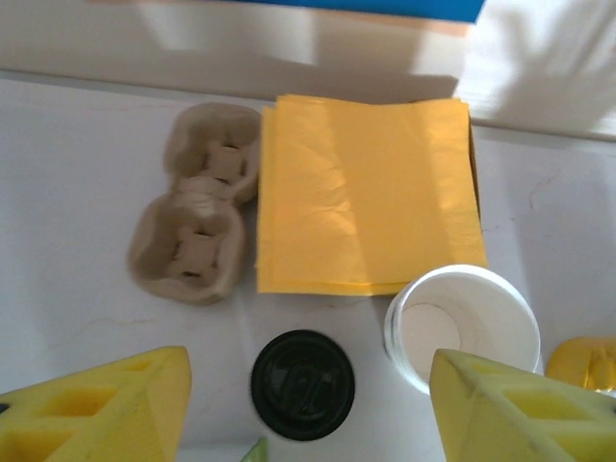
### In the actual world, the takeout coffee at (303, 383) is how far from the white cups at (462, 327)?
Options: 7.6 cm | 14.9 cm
14.9 cm

